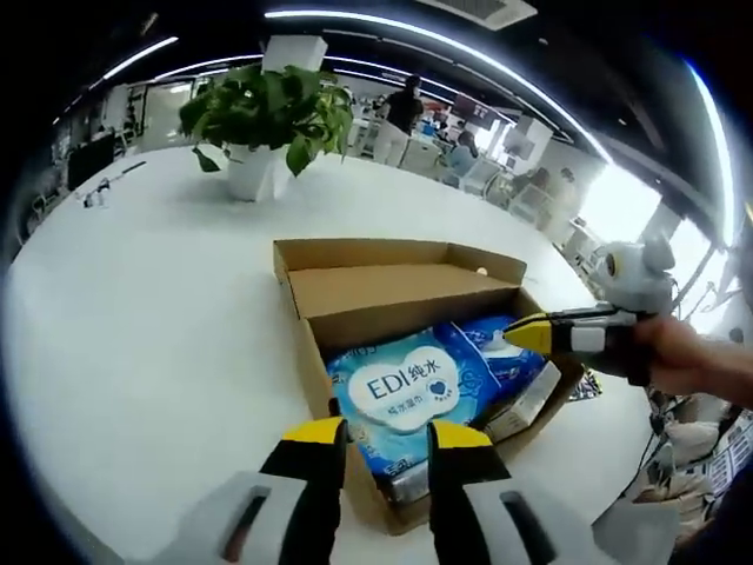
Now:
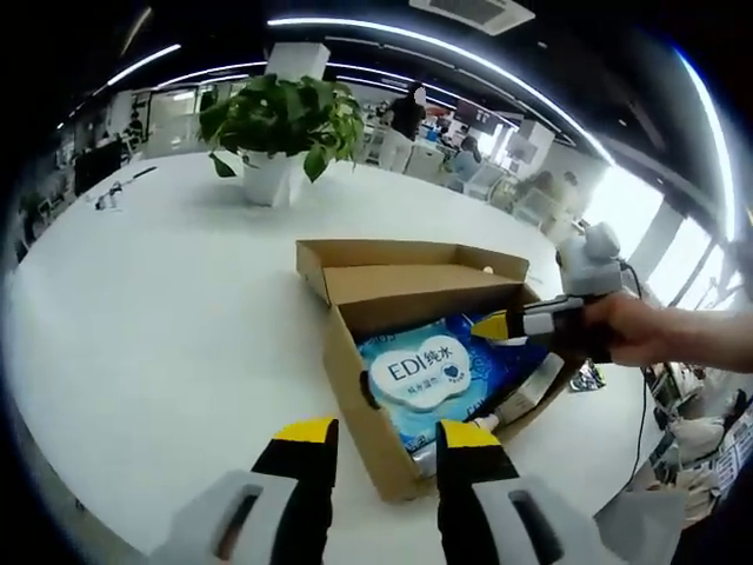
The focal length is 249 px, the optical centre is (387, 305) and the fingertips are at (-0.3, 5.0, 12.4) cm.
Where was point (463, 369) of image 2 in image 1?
[451, 385]
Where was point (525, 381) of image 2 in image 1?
[519, 399]
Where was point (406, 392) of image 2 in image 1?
[386, 413]
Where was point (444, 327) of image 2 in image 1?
[431, 337]
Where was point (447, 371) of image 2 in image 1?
[433, 388]
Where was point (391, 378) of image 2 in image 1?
[370, 396]
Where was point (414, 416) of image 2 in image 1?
[395, 438]
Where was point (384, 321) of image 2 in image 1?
[362, 333]
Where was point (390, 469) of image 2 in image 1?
[365, 498]
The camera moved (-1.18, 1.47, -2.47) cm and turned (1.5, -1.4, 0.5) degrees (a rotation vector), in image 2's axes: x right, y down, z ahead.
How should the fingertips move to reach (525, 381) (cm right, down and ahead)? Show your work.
Match in image 1: (519, 399)
Lens distortion: too large to triangulate
Estimated depth ≈ 22.7 cm
Right of the camera ≈ 14.7 cm
Down from the camera ≈ 8.1 cm
Offset = (right, down, depth) - fingertips = (14.7, 8.1, 22.7) - (-0.3, 5.0, 12.4) = (15.0, 3.1, 10.3) cm
If I closed now, would that point be between the fingertips? no
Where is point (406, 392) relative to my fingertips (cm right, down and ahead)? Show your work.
Match in image 1: (386, 413)
Lens distortion: too large to triangulate
Estimated depth ≈ 21.3 cm
Right of the camera ≈ 1.7 cm
Down from the camera ≈ 7.8 cm
Offset = (right, down, depth) - fingertips = (1.7, 7.8, 21.3) - (-0.3, 5.0, 12.4) = (2.0, 2.8, 8.9) cm
If I closed now, would that point be between the fingertips? no
